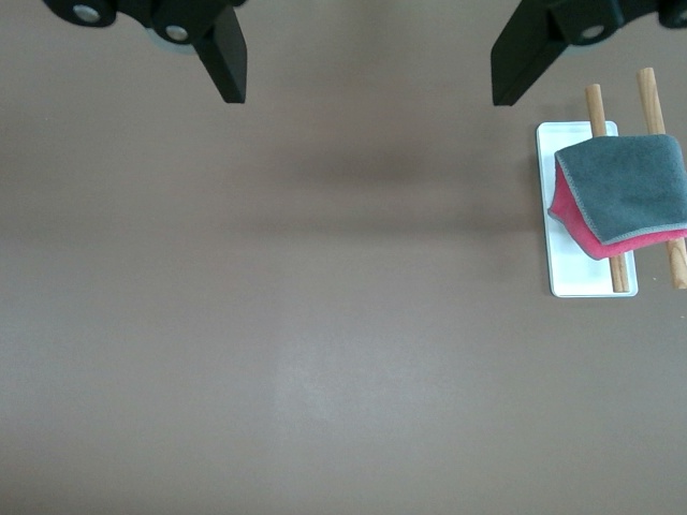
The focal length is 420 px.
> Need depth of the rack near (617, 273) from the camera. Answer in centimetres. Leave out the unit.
44
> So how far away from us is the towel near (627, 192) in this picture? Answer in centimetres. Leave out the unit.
43
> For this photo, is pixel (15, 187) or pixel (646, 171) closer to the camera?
pixel (646, 171)
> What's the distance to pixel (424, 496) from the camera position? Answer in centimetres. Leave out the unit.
50
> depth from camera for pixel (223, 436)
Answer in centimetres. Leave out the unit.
52
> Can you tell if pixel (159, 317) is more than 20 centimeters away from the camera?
yes
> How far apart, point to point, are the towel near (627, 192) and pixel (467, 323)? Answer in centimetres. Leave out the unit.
23
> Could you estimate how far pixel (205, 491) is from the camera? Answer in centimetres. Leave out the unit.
51
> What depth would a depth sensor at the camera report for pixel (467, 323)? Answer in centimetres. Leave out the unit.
53
